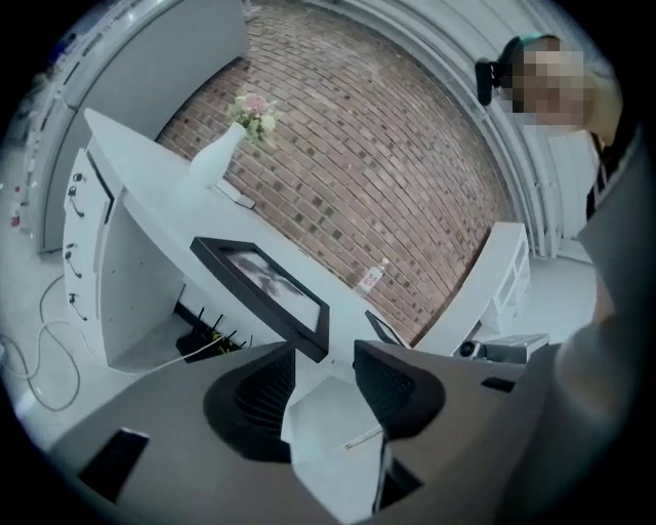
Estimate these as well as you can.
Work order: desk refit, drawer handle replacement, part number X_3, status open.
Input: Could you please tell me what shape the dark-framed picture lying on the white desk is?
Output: The framed picture is rectangular.
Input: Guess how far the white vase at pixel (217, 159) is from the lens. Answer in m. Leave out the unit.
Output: 0.333
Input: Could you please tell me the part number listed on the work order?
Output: The part number listed is X_3.
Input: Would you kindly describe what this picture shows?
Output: A fisheye view from a gripper shows a white desk with a vase of flowers, a dark-framed picture and a small bottle near a brick-patterned surface, with a person whose face is blurred at the upper right.
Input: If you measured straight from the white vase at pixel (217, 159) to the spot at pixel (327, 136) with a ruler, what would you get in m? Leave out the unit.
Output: 0.564
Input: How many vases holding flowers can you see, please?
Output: Just one.
